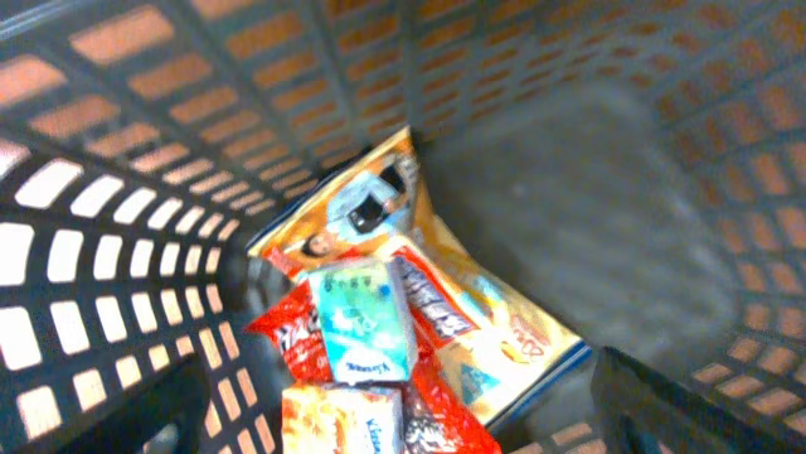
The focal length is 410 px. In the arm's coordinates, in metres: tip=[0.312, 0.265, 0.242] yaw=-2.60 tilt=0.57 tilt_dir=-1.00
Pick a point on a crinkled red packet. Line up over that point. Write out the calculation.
Crinkled red packet: pixel (286, 323)
Going straight down, the gripper lands at: (406, 310)
Offset right in the picture ≈ -0.086 m
Offset up in the picture ≈ -0.013 m
Picture right, in the arm's axes = (cos(yaw), sin(yaw)) = (cos(-2.60), sin(-2.60)) = (-0.857, -0.516)
Picture up, in the arm's axes = (-sin(yaw), cos(yaw)) = (0.516, -0.857)
Move = offset right * picture right + offset up * picture up = -0.086 * (-0.857, -0.516) + (-0.013) * (0.516, -0.857) = (0.067, 0.056) m
Goal = tip + move = (0.312, 0.265) + (0.067, 0.056) = (0.379, 0.321) m
Length of the move = sqrt(0.067^2 + 0.056^2) = 0.087 m
Lined up to begin with (within 0.02 m)? 0.087 >= 0.02, so no
